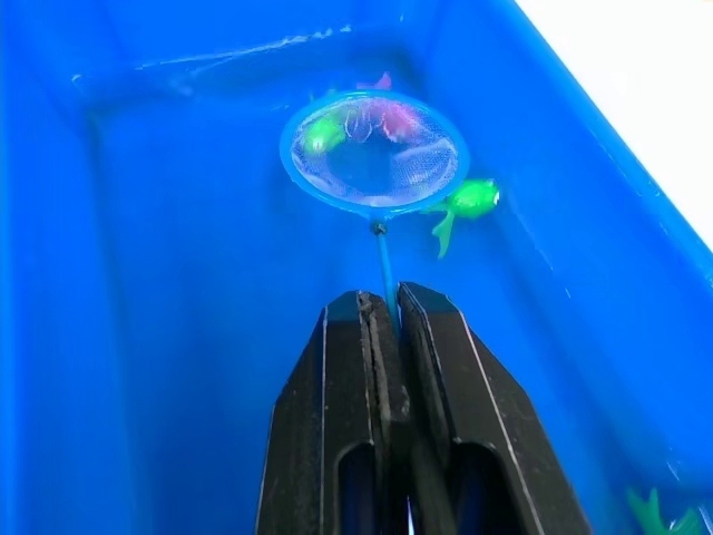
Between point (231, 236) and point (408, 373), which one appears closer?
point (408, 373)

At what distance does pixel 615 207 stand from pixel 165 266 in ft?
0.521

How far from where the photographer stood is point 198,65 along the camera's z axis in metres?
0.203

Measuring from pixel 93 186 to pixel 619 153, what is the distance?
19.4cm

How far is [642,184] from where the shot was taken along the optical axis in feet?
0.421

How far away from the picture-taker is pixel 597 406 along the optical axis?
0.492 ft

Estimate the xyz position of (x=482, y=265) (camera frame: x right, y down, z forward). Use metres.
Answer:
(0.051, 0.001, 0.177)

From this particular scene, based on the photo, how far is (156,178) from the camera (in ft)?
0.614

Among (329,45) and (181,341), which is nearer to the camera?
(181,341)

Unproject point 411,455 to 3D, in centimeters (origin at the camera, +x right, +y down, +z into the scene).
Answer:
(0.8, 2.7, 6.1)

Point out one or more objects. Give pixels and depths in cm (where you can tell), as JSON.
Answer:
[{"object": "net", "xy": [374, 153]}, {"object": "green fish", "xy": [324, 135], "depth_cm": 17.1}, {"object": "pink fish", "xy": [392, 116], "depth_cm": 17.4}]

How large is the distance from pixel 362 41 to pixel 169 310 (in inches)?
6.40

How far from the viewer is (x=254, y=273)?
0.169 m

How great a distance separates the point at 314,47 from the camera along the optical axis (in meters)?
0.218

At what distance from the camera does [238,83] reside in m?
0.211

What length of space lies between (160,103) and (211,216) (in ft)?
0.227

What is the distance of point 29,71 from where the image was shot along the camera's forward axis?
0.522 ft
